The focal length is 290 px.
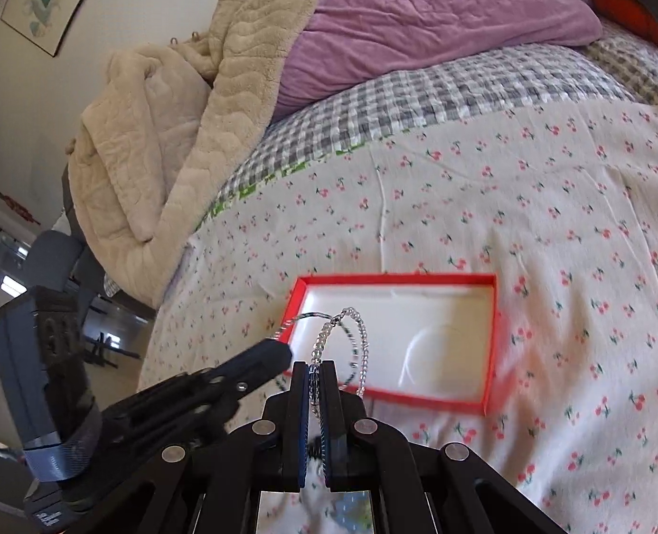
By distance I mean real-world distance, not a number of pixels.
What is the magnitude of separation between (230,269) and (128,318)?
2.575 meters

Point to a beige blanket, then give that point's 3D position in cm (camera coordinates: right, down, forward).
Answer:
(162, 151), at (-44.1, -32.2, 65.4)

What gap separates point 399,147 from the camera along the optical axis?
33.5cm

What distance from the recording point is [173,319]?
1.631 feet

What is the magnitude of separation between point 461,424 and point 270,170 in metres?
0.442

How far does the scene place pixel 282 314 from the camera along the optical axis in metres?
0.330

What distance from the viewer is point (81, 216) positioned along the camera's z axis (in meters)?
0.682

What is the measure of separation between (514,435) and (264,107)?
0.638 m

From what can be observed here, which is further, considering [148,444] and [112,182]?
[112,182]

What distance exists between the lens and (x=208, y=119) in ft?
1.925

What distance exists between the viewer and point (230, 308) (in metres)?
0.392

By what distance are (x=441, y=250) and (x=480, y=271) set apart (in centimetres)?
4.6

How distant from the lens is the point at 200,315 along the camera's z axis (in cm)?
44.1

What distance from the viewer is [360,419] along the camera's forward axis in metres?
0.079

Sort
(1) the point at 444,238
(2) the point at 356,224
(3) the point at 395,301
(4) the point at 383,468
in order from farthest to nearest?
1. (2) the point at 356,224
2. (1) the point at 444,238
3. (3) the point at 395,301
4. (4) the point at 383,468

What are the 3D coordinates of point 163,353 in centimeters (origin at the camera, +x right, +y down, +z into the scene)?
(-30.8, 15.5, 46.6)

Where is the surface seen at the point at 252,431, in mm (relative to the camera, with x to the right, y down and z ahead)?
(-21, 46, 71)

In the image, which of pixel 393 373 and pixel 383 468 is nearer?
pixel 383 468

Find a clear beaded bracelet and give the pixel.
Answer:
[363, 336]
